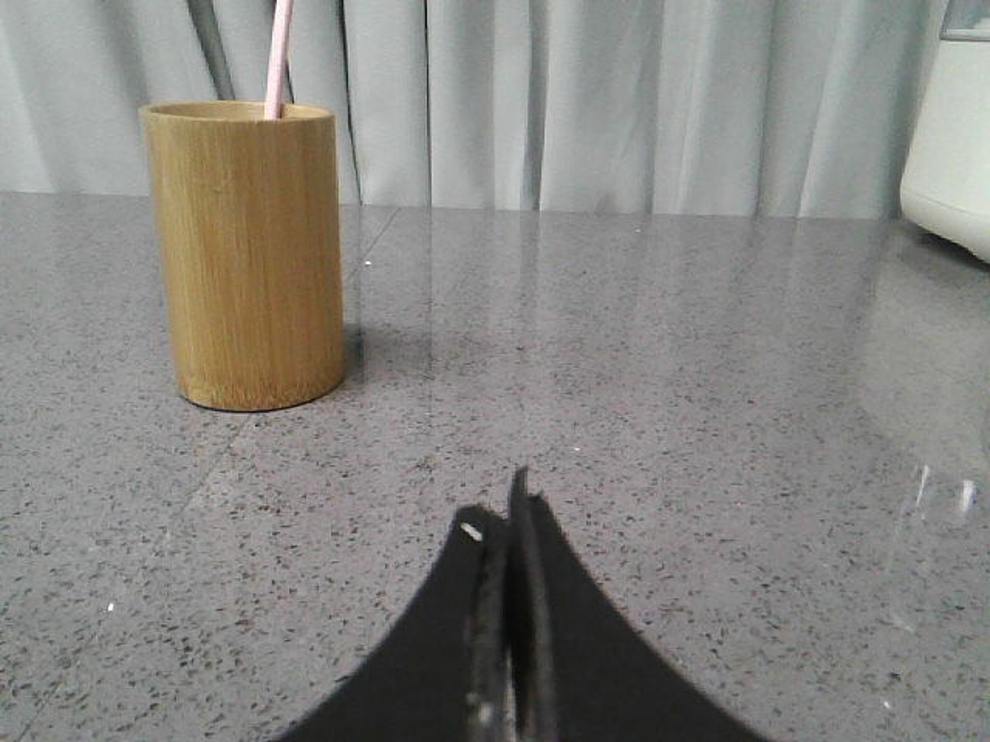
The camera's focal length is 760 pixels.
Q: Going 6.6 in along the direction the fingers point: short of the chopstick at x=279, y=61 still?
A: yes
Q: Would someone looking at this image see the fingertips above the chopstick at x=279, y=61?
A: no
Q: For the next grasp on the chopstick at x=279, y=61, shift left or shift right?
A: left
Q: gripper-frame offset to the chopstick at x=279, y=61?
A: left by 4.1 in, up by 2.9 in, forward by 11.3 in
